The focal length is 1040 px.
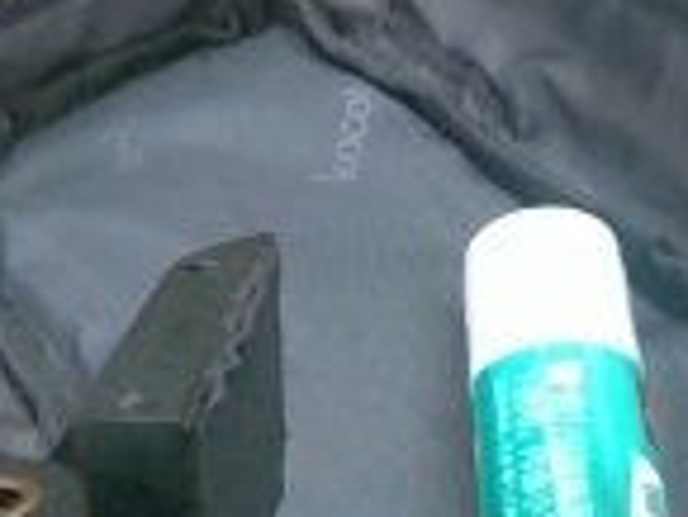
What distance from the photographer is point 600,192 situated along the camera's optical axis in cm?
18.6

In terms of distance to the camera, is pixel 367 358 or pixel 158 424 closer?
pixel 158 424

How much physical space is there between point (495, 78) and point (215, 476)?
145 millimetres

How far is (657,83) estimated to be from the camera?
17.8 cm

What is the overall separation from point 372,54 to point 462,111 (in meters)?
0.028

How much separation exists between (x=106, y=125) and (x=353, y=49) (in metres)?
0.055

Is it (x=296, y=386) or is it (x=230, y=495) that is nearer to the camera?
(x=230, y=495)

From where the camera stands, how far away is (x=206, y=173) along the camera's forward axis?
212mm

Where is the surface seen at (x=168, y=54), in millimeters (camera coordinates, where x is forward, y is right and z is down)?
(230, -38, -45)

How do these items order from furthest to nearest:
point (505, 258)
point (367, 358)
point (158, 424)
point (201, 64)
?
point (201, 64) → point (367, 358) → point (505, 258) → point (158, 424)

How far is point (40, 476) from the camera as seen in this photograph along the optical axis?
0.229 ft

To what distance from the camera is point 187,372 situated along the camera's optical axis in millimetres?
76

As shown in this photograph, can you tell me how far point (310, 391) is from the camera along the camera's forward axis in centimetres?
17.6

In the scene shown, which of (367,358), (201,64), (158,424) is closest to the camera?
(158,424)

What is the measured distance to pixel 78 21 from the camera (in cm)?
21.4

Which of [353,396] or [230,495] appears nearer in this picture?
[230,495]

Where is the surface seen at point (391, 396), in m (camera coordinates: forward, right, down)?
(0.171, 0.008, 0.023)

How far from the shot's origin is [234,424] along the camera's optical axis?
7.9 cm

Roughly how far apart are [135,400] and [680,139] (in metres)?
0.130

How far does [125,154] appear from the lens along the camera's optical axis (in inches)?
8.54

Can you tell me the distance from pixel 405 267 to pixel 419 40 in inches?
2.28

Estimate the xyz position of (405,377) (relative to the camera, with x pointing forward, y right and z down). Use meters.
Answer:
(0.173, 0.011, 0.020)

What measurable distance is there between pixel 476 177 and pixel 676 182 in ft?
0.128
